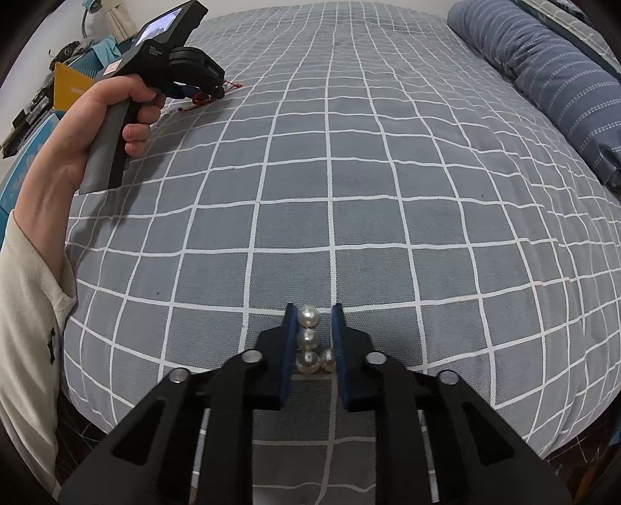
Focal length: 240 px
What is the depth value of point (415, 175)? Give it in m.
That's 0.164 metres.
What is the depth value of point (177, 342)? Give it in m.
That's 0.114 metres.
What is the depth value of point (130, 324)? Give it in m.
That's 0.119 metres.
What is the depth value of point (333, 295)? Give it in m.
That's 0.127 metres.
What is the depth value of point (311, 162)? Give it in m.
That's 0.171 metres.
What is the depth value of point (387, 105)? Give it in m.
That's 0.211 metres.
